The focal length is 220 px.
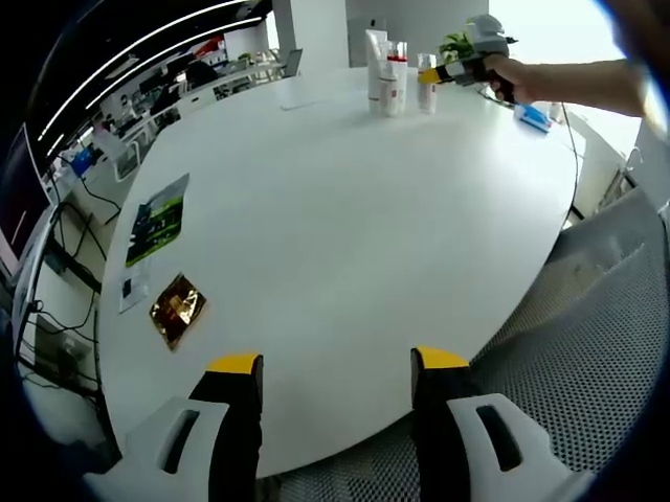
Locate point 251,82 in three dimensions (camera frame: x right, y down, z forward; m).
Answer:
(-1.598, -3.088, 2.953)

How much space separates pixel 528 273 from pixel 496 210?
0.284ft

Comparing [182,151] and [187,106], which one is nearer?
[182,151]

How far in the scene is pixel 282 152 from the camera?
0.308 metres

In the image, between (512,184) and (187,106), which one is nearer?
(512,184)

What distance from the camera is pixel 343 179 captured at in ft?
0.829

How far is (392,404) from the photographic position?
0.118 m

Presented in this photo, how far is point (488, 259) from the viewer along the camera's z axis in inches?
6.91

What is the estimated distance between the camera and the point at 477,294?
15.7cm

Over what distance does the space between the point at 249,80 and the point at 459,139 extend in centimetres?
431.7

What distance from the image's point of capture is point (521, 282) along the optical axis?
157 millimetres

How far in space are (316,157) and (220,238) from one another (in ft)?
0.553

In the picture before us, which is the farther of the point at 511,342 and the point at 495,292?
the point at 495,292

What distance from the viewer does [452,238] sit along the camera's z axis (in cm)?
19.2

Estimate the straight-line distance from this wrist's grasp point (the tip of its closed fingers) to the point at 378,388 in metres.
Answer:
0.050

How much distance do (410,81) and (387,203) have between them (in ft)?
2.566

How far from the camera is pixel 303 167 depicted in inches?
10.80

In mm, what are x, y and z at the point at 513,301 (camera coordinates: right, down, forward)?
(154, 45, 148)

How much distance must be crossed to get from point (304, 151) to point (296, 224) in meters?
0.150

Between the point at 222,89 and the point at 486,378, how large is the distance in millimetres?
4506

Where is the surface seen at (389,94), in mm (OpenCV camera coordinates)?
(95, -293, 333)

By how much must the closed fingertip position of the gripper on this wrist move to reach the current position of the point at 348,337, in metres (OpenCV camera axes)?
(0.009, 0.011, 0.024)

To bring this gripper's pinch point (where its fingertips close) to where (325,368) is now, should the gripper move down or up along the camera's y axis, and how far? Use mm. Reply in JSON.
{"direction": "down", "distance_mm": 30}

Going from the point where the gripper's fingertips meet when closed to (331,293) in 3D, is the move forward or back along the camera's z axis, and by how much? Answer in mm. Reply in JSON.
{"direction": "forward", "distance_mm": 45}

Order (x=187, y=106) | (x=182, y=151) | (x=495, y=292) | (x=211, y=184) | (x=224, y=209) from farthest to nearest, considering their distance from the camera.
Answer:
1. (x=187, y=106)
2. (x=182, y=151)
3. (x=211, y=184)
4. (x=224, y=209)
5. (x=495, y=292)

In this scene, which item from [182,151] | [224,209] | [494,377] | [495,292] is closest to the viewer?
[494,377]

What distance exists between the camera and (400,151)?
0.947 ft
